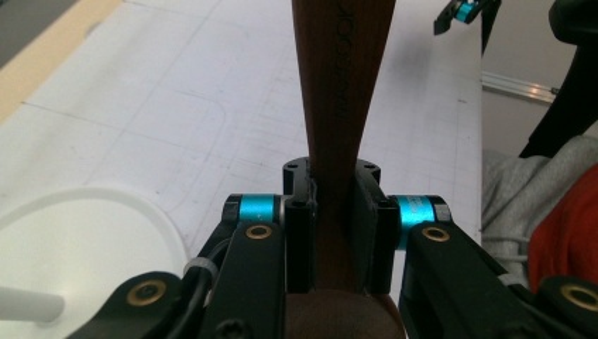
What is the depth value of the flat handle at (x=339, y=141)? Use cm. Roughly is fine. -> 8 centimeters
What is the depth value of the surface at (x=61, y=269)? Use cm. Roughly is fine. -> 24 centimeters
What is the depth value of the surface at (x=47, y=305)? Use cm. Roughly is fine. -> 22 centimeters
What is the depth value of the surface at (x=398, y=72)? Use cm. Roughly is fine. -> 38 centimeters
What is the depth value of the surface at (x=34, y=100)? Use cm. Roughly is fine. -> 34 centimeters
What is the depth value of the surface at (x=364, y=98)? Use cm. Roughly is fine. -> 8 centimeters
